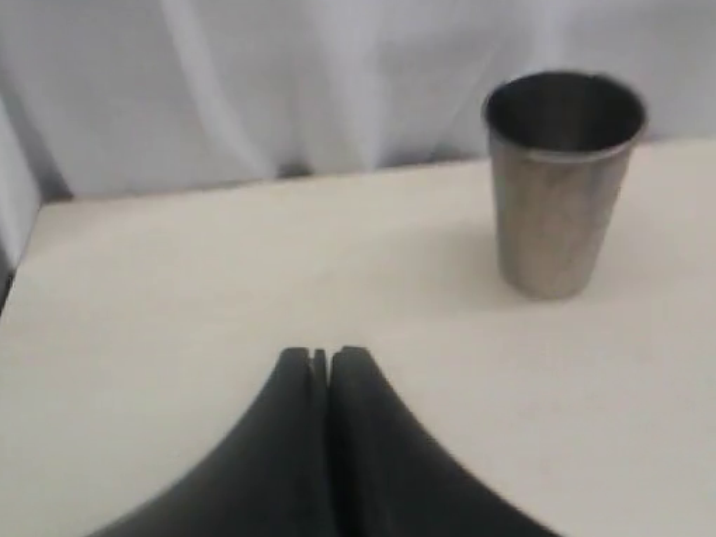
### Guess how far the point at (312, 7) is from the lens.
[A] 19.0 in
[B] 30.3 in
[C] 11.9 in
A

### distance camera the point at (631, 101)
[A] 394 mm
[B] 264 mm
A

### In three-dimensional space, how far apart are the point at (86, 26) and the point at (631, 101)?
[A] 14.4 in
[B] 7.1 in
A

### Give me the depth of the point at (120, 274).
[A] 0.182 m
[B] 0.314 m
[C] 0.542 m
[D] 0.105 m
C

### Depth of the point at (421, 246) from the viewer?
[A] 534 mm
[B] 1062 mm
A

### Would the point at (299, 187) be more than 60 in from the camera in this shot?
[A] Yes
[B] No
B

